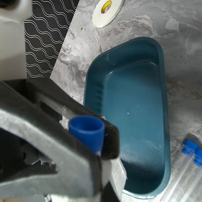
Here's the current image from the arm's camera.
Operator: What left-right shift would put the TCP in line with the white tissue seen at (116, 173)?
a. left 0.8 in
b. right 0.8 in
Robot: b
